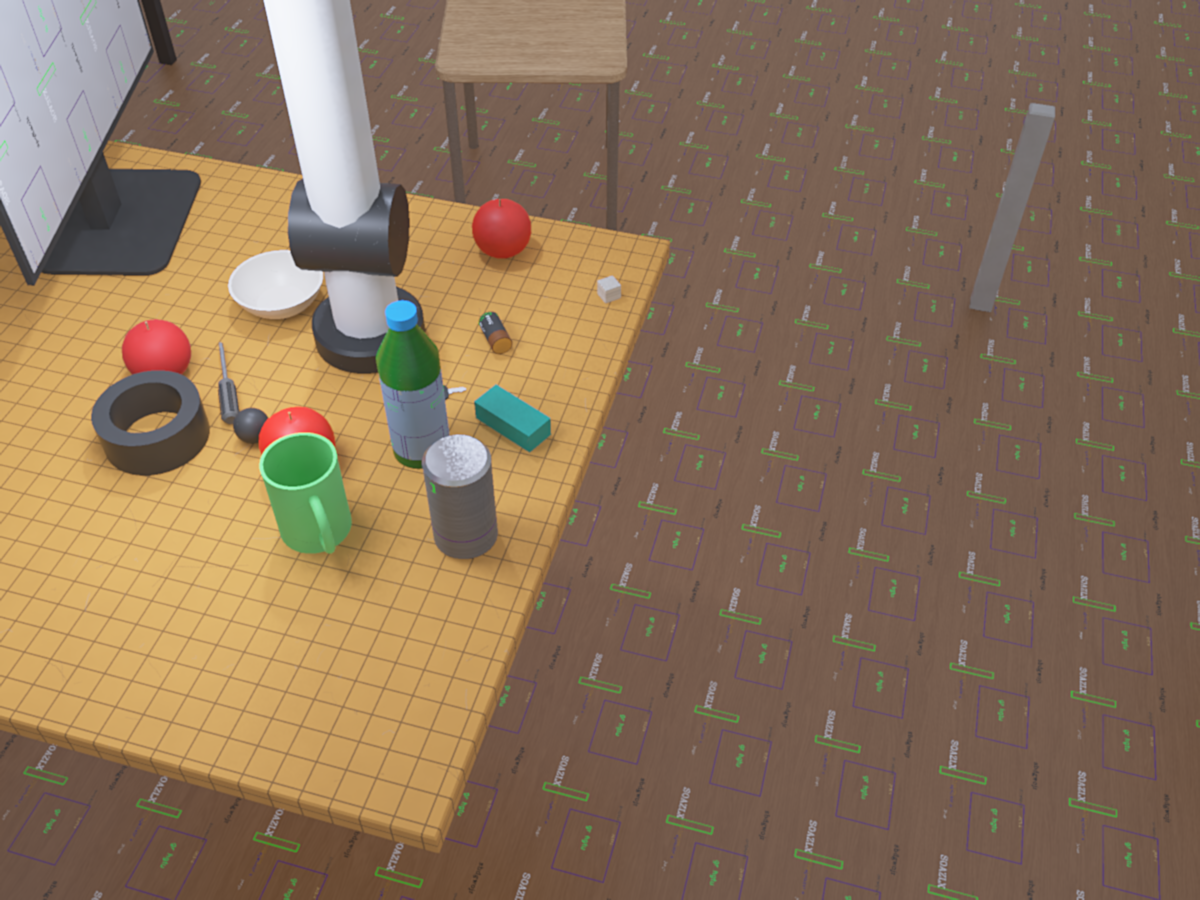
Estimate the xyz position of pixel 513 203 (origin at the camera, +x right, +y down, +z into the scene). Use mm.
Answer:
(-109, -310, 1506)

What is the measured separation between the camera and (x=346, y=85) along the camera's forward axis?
115.2 cm

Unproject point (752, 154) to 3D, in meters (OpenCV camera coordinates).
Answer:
(0.421, -0.815, 3.302)

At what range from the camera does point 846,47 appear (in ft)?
12.109

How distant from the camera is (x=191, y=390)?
1305 mm

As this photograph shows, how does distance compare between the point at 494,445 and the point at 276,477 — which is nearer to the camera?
the point at 276,477

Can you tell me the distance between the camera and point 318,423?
1251mm

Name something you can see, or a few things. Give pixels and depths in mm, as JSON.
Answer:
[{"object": "battery", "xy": [495, 332], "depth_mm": 1404}, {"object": "cube", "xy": [609, 289], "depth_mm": 1465}]

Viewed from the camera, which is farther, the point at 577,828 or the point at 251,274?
the point at 577,828

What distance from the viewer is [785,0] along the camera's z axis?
3.888m

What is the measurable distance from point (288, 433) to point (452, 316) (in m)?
0.305

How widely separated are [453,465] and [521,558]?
13.7cm

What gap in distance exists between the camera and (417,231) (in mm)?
1573

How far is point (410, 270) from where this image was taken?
1520 millimetres

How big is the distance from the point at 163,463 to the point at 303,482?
0.540 ft

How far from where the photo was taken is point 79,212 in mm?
1580

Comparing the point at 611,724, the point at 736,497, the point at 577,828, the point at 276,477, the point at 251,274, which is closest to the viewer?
the point at 276,477

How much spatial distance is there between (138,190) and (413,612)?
806 mm
